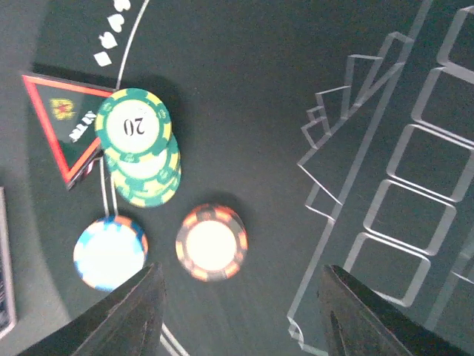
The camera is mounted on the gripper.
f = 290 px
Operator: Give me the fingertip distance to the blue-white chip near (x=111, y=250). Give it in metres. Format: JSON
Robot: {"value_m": 0.101}
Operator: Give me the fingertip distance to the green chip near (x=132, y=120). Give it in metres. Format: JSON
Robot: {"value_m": 0.102}
